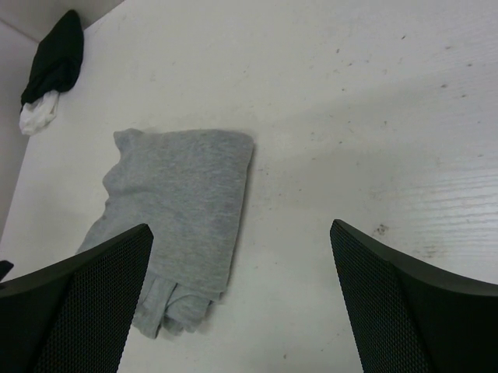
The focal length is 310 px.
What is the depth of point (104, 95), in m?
0.503
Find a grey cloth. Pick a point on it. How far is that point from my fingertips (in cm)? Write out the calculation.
Where the fingertips would meet: pixel (240, 228), depth: about 14.9 cm
Grey cloth: pixel (175, 182), depth: about 29.2 cm
Forward = object depth - fingertip depth = 29.2 - 14.9 = 14.3 cm
Right of the fingertips: about -6.6 cm
Down from the fingertips: about -2.6 cm
Distance = sqrt(forward^2 + right^2 + down^2) = sqrt(14.3^2 + (-6.6)^2 + (-2.6)^2) = 16.0 cm
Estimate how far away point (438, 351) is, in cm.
6.5
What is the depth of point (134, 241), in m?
0.128
